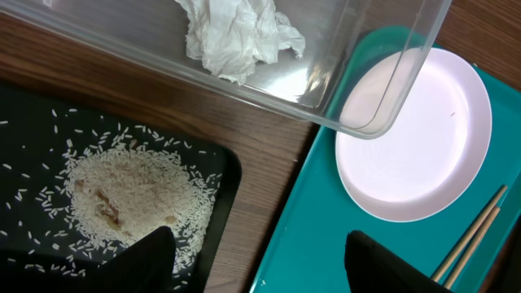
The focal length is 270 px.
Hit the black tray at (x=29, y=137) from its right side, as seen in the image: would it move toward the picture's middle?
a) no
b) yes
a) no
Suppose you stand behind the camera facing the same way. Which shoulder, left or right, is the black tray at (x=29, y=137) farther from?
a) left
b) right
b) right
